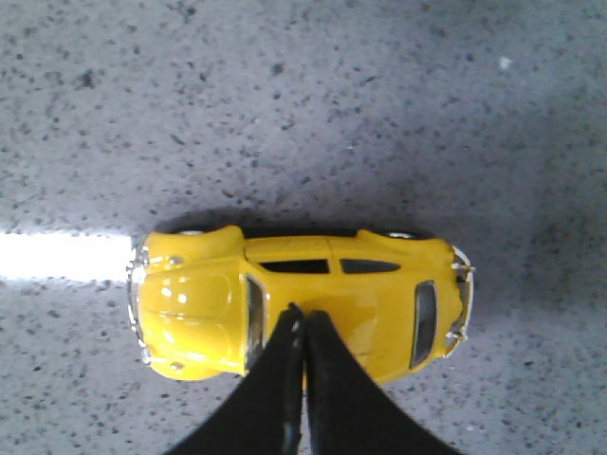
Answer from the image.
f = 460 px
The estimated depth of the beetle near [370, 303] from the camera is 5.1 inches.
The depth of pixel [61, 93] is 5.8 inches.
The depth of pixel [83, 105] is 5.8 inches.
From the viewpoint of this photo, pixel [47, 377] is 6.4 inches away.
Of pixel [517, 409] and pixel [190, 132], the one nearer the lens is pixel [190, 132].
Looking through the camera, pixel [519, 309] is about 6.9 inches away.
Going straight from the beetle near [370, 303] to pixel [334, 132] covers 2.4 inches.
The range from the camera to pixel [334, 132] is 6.2 inches.
